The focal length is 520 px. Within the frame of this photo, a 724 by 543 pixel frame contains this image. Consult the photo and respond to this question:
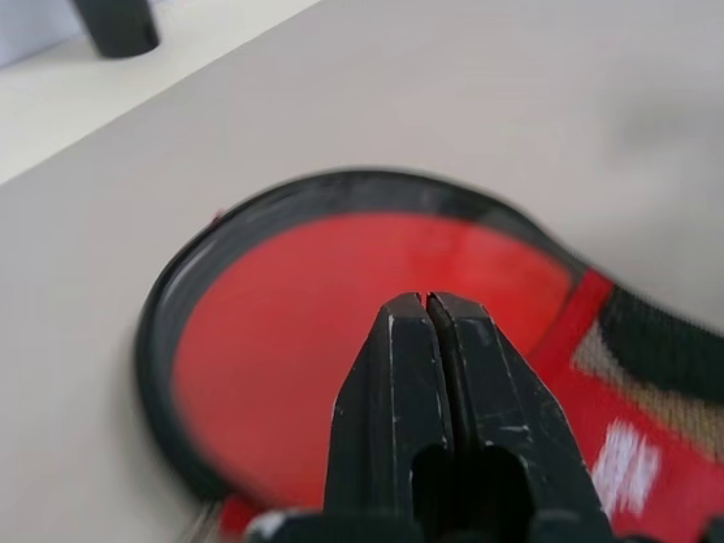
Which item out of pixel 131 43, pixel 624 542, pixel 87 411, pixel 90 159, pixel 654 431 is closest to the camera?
pixel 624 542

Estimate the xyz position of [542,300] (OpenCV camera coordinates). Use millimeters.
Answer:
(67, 11, 189)

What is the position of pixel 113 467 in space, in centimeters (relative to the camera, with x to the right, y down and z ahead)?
(-8.8, 7.0, 18.4)

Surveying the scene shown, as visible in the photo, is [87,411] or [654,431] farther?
[87,411]

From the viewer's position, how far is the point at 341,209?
0.247 m

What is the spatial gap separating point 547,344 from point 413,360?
4.51 inches

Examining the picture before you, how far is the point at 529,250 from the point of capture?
0.704ft

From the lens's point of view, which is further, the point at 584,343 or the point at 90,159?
the point at 90,159

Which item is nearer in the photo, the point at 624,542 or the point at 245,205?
the point at 624,542

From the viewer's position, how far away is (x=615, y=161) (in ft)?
0.927

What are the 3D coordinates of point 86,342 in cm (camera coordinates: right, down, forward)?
(-12.2, 3.1, 22.9)

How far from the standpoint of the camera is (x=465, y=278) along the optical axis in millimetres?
208

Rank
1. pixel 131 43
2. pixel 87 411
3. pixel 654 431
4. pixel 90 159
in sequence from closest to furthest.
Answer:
1. pixel 654 431
2. pixel 87 411
3. pixel 90 159
4. pixel 131 43

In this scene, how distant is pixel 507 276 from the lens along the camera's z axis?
205 mm

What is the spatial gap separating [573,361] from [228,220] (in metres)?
0.162

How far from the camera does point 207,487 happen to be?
16.0 cm

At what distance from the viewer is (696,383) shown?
0.153 metres

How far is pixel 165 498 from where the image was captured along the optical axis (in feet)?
0.568

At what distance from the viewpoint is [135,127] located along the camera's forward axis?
0.372 metres

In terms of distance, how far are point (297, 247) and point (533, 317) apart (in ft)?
0.349

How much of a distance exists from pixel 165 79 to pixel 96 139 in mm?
97

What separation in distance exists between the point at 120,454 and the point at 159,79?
0.344 meters
